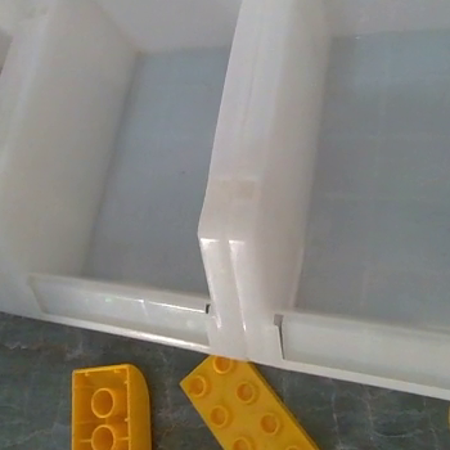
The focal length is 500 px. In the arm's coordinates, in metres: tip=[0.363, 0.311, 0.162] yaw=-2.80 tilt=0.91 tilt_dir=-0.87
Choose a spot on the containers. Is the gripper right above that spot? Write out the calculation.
Containers: at (238, 147)
Spot straight below the gripper: (337, 401)
Error right in the picture ≈ -0.011 m
Error up in the picture ≈ 0.085 m
Picture right, in the arm's axes = (cos(yaw), sin(yaw)) = (cos(-2.80), sin(-2.80)) = (-0.942, -0.335)
Picture up, in the arm's axes = (-sin(yaw), cos(yaw)) = (0.335, -0.942)
Move = error right × picture right + error up × picture up = -0.011 × (-0.942, -0.335) + 0.085 × (0.335, -0.942) = (0.039, -0.076) m
Target = tip + move = (0.363, 0.311) + (0.039, -0.076) = (0.402, 0.235) m
Distance to move = √(0.039² + (-0.076)²) = 0.085 m
Lined up (within 0.02 m)? 0.085 ≥ 0.02, so no
